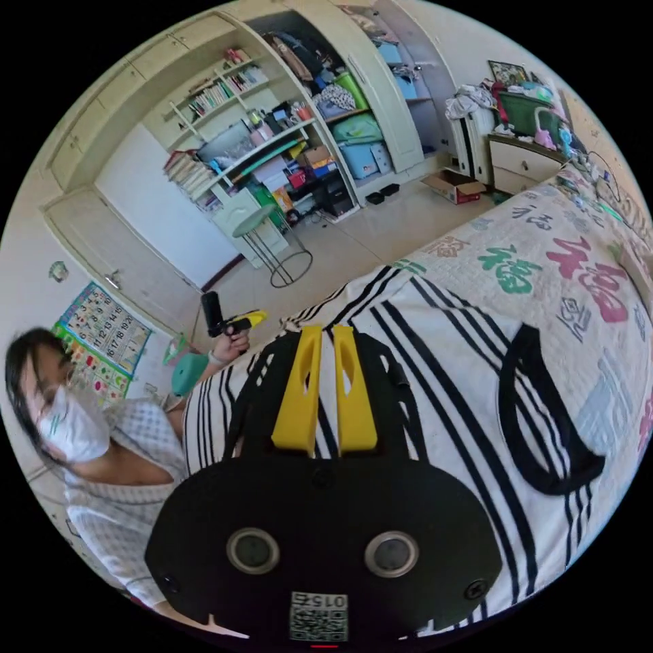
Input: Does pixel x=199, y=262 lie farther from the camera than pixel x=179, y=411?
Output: yep
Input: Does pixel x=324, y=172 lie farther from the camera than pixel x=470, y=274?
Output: yep
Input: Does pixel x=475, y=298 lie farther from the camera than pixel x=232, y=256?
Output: nope
